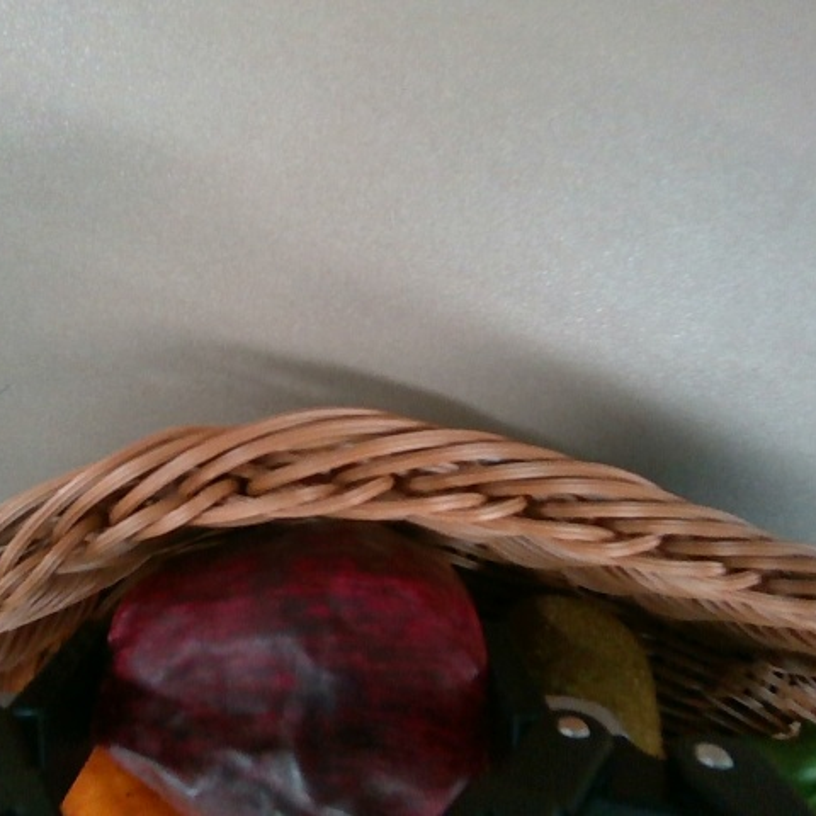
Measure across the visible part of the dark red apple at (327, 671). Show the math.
Physical span ~ 7.4 cm
Edges: (107, 671), (487, 671)
Span in the image = 487 - 107 = 380 px
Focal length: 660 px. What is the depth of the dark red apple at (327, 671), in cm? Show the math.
Distance from the camera = focal length * physical span / span in the image = 660 * 7.4 / 380 = 12.9 cm
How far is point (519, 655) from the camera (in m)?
0.132
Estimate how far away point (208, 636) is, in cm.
12.3
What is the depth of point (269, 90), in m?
0.160
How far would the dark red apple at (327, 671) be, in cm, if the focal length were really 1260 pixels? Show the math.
Distance from the camera = focal length * physical span / span in the image = 1260 * 7.4 / 380 = 24.5 cm
